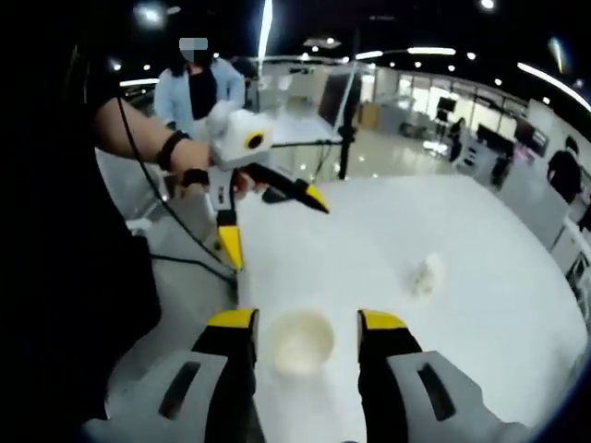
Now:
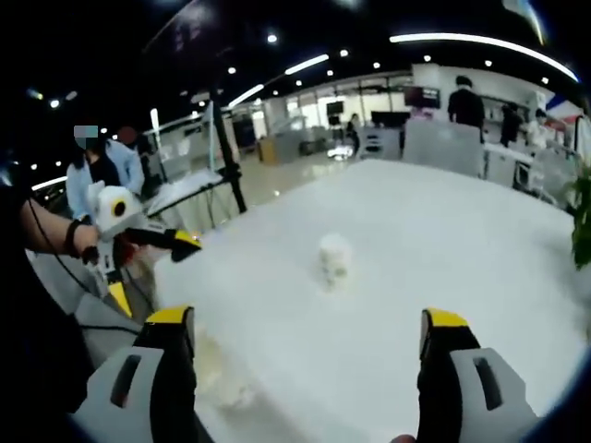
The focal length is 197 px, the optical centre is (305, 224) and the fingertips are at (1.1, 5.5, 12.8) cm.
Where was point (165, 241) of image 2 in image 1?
[292, 190]
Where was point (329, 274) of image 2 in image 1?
[418, 287]
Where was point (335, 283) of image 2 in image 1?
[419, 297]
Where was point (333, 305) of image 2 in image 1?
[411, 316]
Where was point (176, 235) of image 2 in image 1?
[307, 190]
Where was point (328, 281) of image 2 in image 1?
[413, 292]
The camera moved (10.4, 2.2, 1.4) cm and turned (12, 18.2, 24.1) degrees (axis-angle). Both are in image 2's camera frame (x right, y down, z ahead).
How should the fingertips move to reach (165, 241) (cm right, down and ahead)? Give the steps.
In image 1: (292, 190)
Lens distortion: too large to triangulate
Depth by eye ≈ 24.6 cm
Right of the camera ≈ -21.5 cm
Down from the camera ≈ 2.6 cm
Offset = (right, down, depth) - fingertips = (-21.5, 2.6, 24.6) - (1.1, 5.5, 12.8) = (-22.6, -2.9, 11.8) cm
Between the fingers? no
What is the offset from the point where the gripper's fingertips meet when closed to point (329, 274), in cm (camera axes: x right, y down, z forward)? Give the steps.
In image 1: (418, 287)
Lens distortion: too large to triangulate
Depth by eye ≈ 29.5 cm
Right of the camera ≈ 3.7 cm
Down from the camera ≈ 7.7 cm
Offset = (right, down, depth) - fingertips = (3.7, 7.7, 29.5) - (1.1, 5.5, 12.8) = (2.6, 2.2, 16.7) cm
Between the fingers? no
